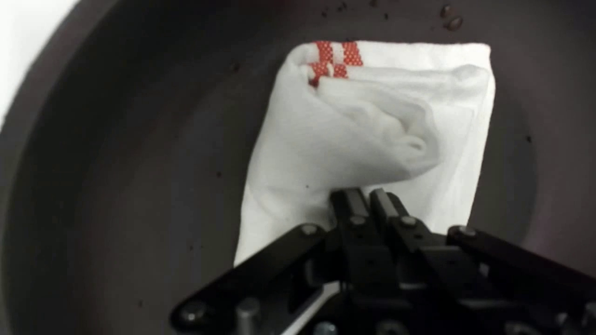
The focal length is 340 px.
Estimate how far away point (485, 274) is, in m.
0.113
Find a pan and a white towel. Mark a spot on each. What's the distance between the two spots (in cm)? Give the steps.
Pan: at (139, 185), depth ≈ 16.6 cm
White towel: at (321, 144), depth ≈ 15.2 cm
Difference in the image plane ≈ 8.9 cm
Depth difference = 16.6 − 15.2 = 1.4 cm
Distance = √(difference in the image plane² + depth difference²) = √(8.9² + 1.4²) = 9.0 cm
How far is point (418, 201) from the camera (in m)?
0.166
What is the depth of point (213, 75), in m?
0.156
